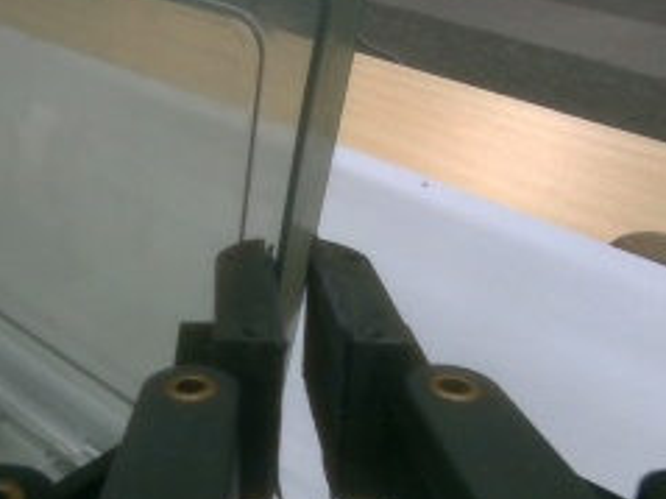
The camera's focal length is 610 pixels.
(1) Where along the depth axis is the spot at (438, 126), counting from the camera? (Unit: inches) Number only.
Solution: 12.9
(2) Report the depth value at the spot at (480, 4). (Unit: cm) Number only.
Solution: 162.2
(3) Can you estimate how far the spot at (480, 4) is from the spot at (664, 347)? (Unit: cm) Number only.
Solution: 156.4
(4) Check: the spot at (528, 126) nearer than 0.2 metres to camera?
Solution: nope
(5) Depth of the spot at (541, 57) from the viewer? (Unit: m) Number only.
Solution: 1.487
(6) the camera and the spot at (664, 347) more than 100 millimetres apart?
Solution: yep
